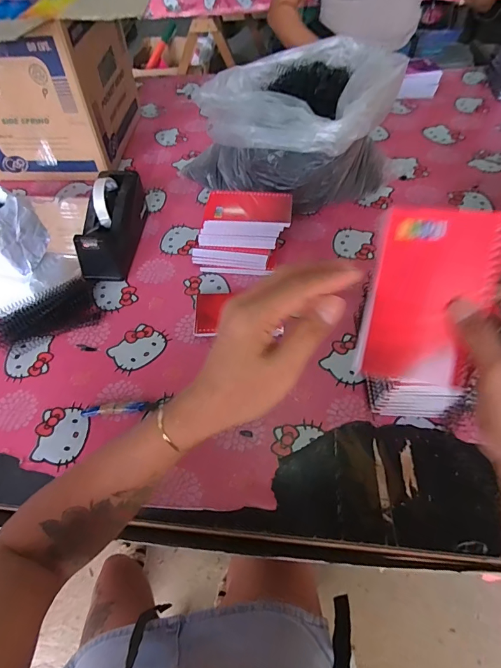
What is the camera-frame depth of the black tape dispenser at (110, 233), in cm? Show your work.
Edges: (131, 170), (92, 281)
Actual span across the view ≈ 20.8 cm
Span in the image = √((131 - 92)² + (281 - 170)²) = 118 px
Focal length ≈ 390 px
Depth = focal length × actual span / span in the image = 390 × 20.8 / 118 = 68.7 cm
